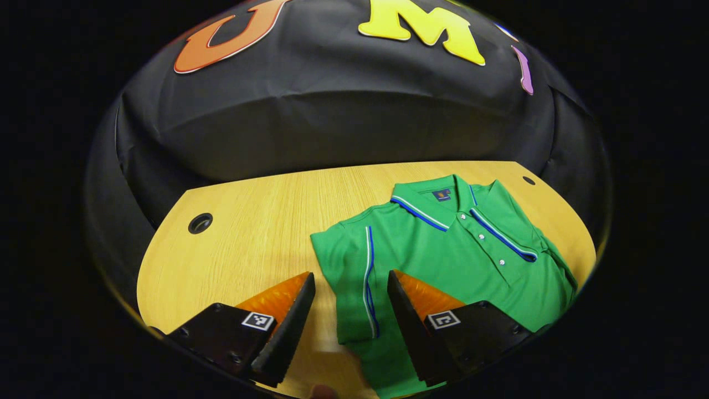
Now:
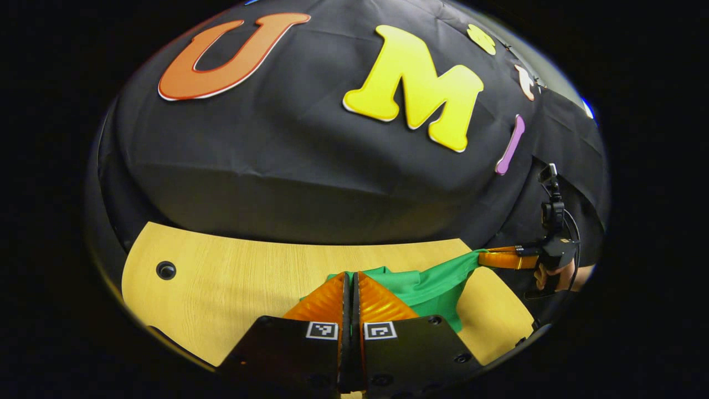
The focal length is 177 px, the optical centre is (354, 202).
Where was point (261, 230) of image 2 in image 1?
[310, 156]
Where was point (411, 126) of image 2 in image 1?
[427, 43]
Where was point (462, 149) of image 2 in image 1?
[482, 63]
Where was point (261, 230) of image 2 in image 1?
[309, 157]
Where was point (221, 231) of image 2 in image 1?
[265, 170]
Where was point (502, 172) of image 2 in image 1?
[529, 91]
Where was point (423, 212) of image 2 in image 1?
[473, 124]
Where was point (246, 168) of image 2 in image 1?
[284, 91]
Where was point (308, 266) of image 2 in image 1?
[368, 181]
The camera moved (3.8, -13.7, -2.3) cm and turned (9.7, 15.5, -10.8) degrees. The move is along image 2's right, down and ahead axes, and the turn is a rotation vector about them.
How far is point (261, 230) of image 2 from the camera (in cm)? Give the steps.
Match in image 1: (309, 157)
Lens distortion: too large to triangulate
Estimated depth ≈ 33.4 cm
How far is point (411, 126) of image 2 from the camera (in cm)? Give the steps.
Match in image 1: (427, 43)
Lens distortion: too large to triangulate
Estimated depth ≈ 31.4 cm
